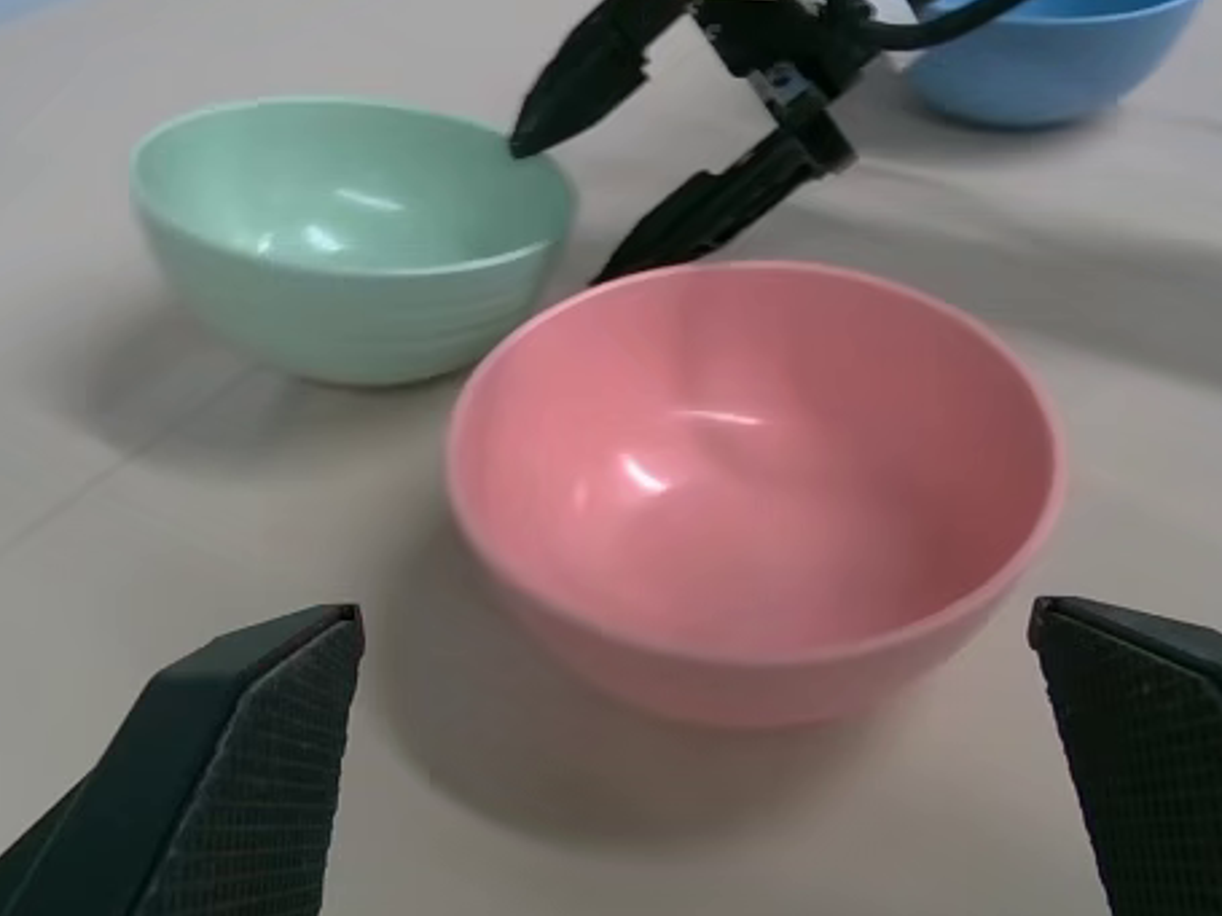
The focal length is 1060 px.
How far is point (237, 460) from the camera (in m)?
0.322
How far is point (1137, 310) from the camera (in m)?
0.349
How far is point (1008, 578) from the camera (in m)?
0.201
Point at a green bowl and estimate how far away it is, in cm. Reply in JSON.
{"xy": [361, 243], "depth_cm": 36.3}
